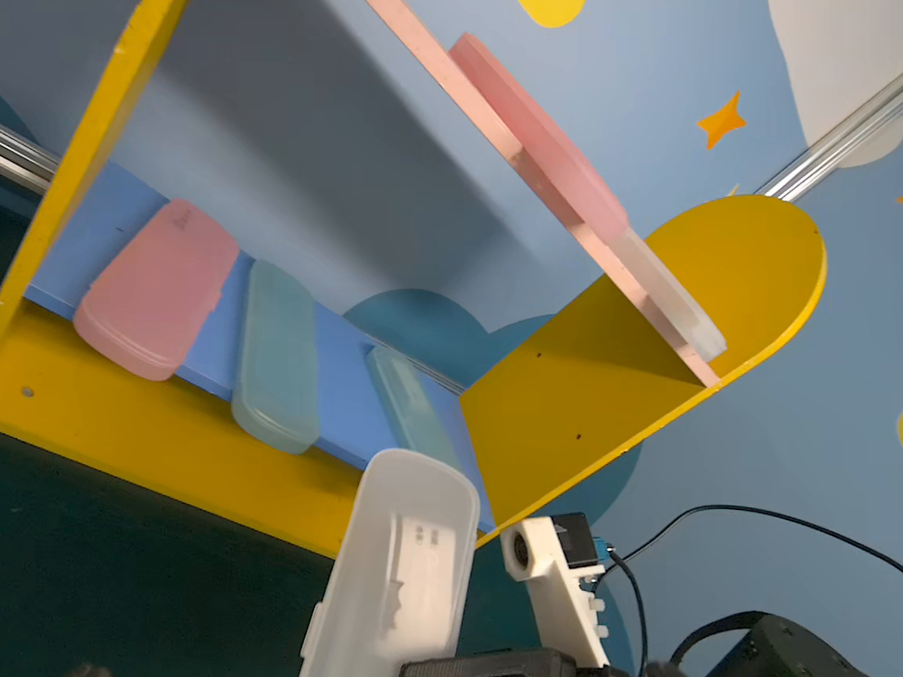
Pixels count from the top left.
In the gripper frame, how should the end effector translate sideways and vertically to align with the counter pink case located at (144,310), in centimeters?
Left 16.4 cm; down 4.3 cm
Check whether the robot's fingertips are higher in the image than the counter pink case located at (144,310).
No
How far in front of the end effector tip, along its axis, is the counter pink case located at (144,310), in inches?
11.3 in
